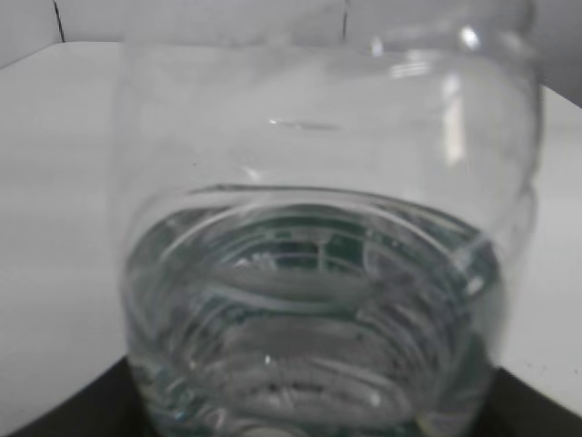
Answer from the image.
> Report the point-to-point distance between point 565,35 and point 559,259.
[a] 70.4 cm [b] 43.0 cm
b
> How far from point 332,164 is point 153,159?
[a] 12.0 cm [b] 18.7 cm
a
> What distance separates point 85,347 from the camera?
[a] 5.4 cm [b] 9.5 cm [c] 29.2 cm [d] 16.6 cm
d
> distance camera point 559,259
[a] 38.6 cm [b] 21.4 cm
b
> Checking: how far is point 107,136 from my camera right now?
[a] 103.8 cm [b] 58.7 cm [c] 33.2 cm
c
> Pick the farther one: point 153,159 or point 565,35.
[a] point 565,35 [b] point 153,159
a
